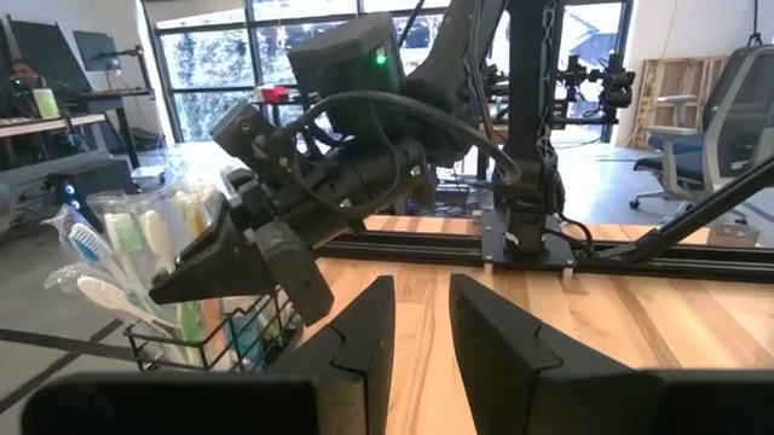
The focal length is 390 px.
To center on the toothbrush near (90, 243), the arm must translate left.
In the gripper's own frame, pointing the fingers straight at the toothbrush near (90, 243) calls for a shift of 9 in left and 2 in down.
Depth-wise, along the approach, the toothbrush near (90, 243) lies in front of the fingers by 6 in.
